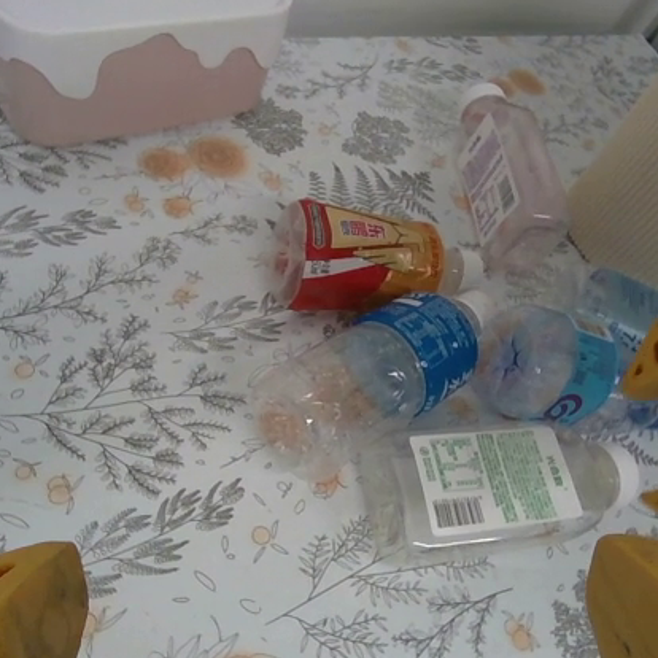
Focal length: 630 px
Nudging the green-label bottle @ (496,487) so it sits nearer the image's vertical centre line means moving it which way, right or left?
=> left
If the arm picks up objects in order from the left of the image to the right, which does it grab first, the green-label bottle @ (496,487) or the blue-label bottle @ (380,372)?
=> the blue-label bottle
